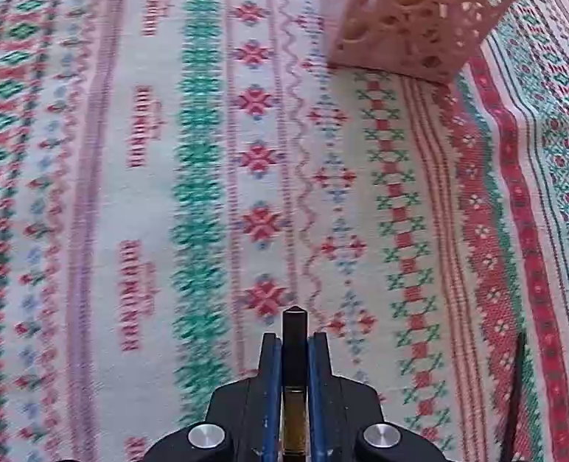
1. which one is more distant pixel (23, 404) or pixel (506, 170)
Pixel (506, 170)
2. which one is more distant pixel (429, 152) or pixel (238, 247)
Pixel (429, 152)
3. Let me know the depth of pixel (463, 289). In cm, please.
About 17.7 cm
